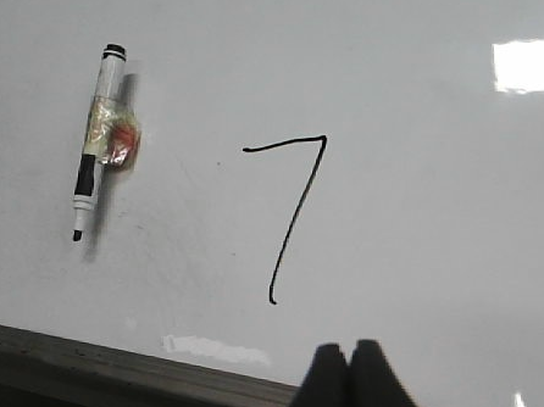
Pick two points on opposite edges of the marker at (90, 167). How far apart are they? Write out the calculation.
Physical size ≈ 14.0 cm
Edges: (76, 241), (116, 45)
Size in pixels = sqrt((116 - 76)^2 + (241 - 45)^2) = 200 px
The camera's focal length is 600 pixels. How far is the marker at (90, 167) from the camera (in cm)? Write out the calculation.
Depth = focal length * physical size / size in pixels = 600 * 14.0 / 200 = 42.0 cm
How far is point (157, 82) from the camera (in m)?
0.439
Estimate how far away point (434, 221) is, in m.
0.330
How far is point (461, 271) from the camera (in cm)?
31.7
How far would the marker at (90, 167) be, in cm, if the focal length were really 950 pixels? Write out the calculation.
Depth = focal length * physical size / size in pixels = 950 * 14.0 / 200 = 66.5 cm
